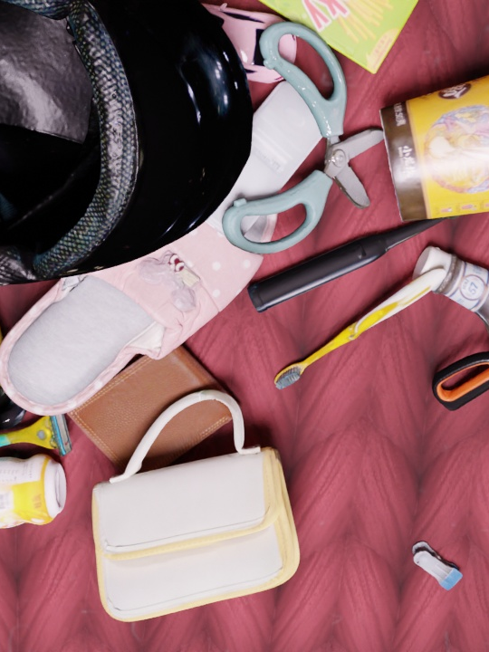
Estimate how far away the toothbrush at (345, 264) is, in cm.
72.6
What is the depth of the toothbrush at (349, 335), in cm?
73.2
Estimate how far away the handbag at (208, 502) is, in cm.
70.3
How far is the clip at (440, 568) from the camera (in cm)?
83.4
